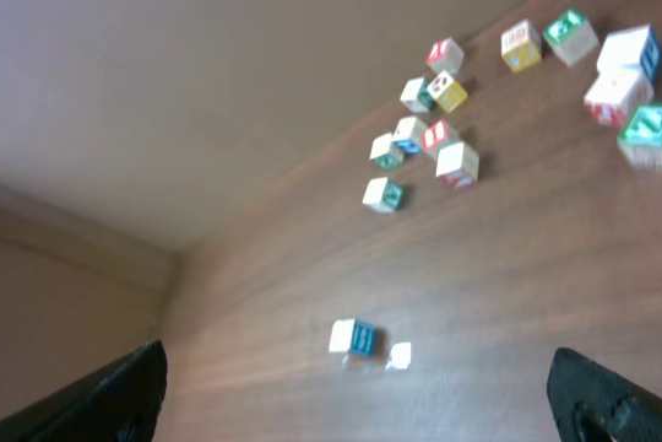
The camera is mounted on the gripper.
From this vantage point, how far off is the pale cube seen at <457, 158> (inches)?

15.4 in or so.

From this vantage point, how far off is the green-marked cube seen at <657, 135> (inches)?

10.2 in or so.

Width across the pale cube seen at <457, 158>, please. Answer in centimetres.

Just about 4.1 cm.

